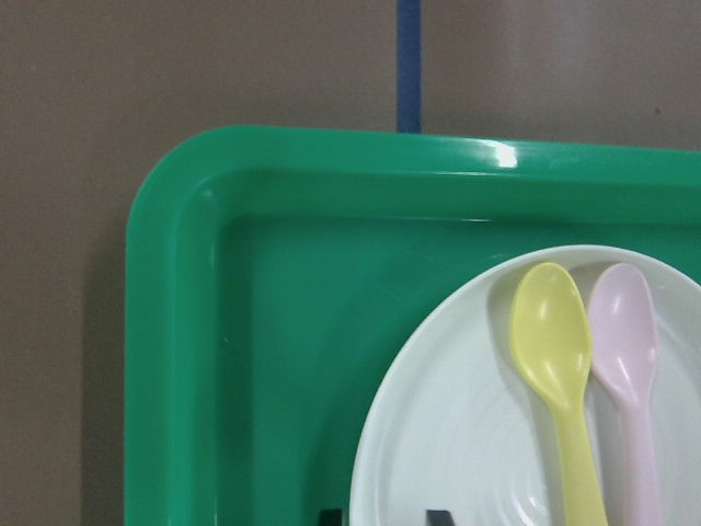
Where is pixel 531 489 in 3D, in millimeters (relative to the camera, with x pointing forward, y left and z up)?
(194, -69, -85)

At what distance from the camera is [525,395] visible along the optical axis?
7.74 inches

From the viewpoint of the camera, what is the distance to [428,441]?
0.611 ft

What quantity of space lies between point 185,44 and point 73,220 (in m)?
0.075

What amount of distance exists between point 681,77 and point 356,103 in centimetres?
15.8

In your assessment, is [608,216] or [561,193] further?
[608,216]

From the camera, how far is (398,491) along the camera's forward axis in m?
0.181

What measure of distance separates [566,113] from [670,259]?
0.079 metres

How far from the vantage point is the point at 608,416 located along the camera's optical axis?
7.95 inches

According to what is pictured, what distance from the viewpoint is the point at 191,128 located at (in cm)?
18.5

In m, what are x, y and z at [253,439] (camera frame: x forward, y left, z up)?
(0.182, 0.035, -0.062)

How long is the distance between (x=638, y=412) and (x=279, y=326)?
144 millimetres

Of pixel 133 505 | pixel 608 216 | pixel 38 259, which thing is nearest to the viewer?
pixel 133 505

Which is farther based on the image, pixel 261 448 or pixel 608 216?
pixel 608 216

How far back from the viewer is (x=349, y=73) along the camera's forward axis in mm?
200

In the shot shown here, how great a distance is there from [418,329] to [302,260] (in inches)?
1.94

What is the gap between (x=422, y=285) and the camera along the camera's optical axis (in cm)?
19.9

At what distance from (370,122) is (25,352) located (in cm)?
14.8

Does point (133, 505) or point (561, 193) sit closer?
point (133, 505)

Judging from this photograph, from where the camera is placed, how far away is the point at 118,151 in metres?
0.180

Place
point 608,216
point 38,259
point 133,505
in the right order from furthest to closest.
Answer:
point 608,216 > point 38,259 > point 133,505

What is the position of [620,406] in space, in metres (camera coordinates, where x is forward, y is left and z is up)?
(0.200, -0.106, -0.055)

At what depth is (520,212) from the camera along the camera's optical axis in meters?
0.204
